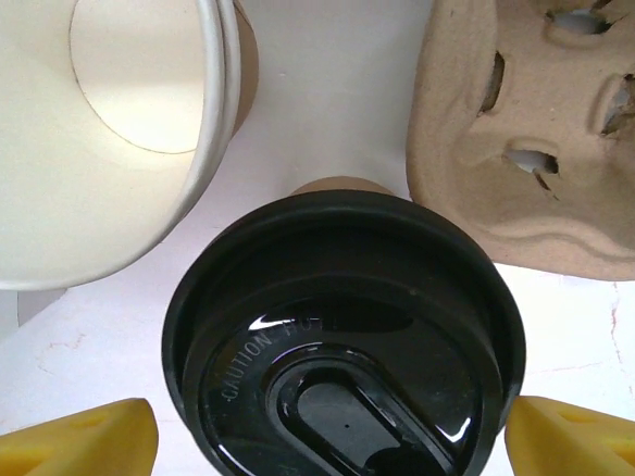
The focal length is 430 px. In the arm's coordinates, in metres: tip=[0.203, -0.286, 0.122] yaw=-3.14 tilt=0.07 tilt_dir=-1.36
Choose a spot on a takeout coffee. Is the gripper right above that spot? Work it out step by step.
Takeout coffee: pixel (344, 359)
Where the gripper would land: (329, 419)
Gap right in the image: about 0.003 m
Gap up in the image: about 0.017 m
Image right, in the arm's axes = (cos(yaw), sin(yaw)) = (cos(-3.14), sin(-3.14)) = (-1.000, -0.002)
Image up, in the arm's axes = (-sin(yaw), cos(yaw)) = (0.002, -1.000)
Move = gap right * image right + gap up * image up = 0.003 * (-1.000, -0.002) + 0.017 * (0.002, -1.000) = (-0.003, -0.017) m
Goal = tip + move = (0.203, -0.286) + (-0.003, -0.017) = (0.200, -0.303) m
Length of the move = sqrt((-0.003)^2 + (-0.017)^2) = 0.017 m
Lined up (within 0.02 m)? 0.017 < 0.02, so yes
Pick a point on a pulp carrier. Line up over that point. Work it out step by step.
Pulp carrier: pixel (539, 141)
Where the gripper would land: (329, 419)
Gap right in the image: about 0.078 m
Gap up in the image: about 0.048 m
Image right, in the arm's axes = (cos(yaw), sin(yaw)) = (cos(-3.14), sin(-3.14)) = (-1.000, -0.002)
Image up, in the arm's axes = (-sin(yaw), cos(yaw)) = (0.002, -1.000)
Move = gap right * image right + gap up * image up = 0.078 * (-1.000, -0.002) + 0.048 * (0.002, -1.000) = (-0.078, -0.048) m
Goal = tip + move = (0.203, -0.286) + (-0.078, -0.048) = (0.125, -0.334) m
Length of the move = sqrt((-0.078)^2 + (-0.048)^2) = 0.092 m
Lined up before the move (within 0.02 m)? 0.092 >= 0.02, so no
